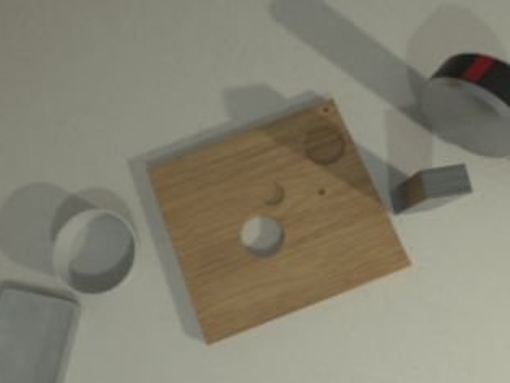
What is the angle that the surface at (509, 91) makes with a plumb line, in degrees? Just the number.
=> 85
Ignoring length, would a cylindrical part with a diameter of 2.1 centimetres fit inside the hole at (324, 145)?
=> yes
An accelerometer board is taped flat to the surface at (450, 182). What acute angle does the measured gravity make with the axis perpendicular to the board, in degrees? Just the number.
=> 0
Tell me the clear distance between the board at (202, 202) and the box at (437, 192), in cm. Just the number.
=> 0.7
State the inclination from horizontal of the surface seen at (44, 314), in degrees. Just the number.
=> 0
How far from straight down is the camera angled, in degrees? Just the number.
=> 11
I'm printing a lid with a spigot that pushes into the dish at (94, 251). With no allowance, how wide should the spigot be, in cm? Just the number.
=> 6.4
